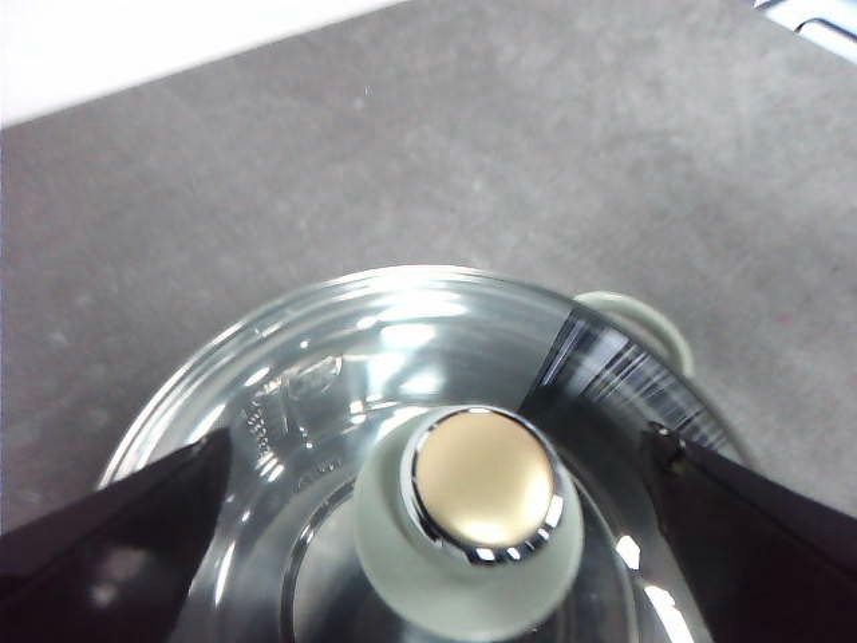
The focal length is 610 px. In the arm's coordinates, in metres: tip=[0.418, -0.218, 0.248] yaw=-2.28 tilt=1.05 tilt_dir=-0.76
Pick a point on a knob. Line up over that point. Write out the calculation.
Knob: at (485, 482)
Going straight down, the gripper lands at: (425, 518)
Error right in the image ≈ 0.016 m
Error up in the image ≈ 0.010 m
Image right, in the arm's axes = (cos(yaw), sin(yaw)) = (cos(-2.28), sin(-2.28)) = (-0.651, -0.759)
Image up, in the arm's axes = (-sin(yaw), cos(yaw)) = (0.759, -0.651)
Move = error right * image right + error up * image up = 0.016 * (-0.651, -0.759) + 0.010 * (0.759, -0.651) = (-0.003, -0.019) m
Target = tip + move = (0.418, -0.218) + (-0.003, -0.019) = (0.415, -0.237) m
Distance to move = sqrt((-0.003)^2 + (-0.019)^2) = 0.019 m
Already lined up (within 0.02 m)? 0.019 < 0.02, so yes
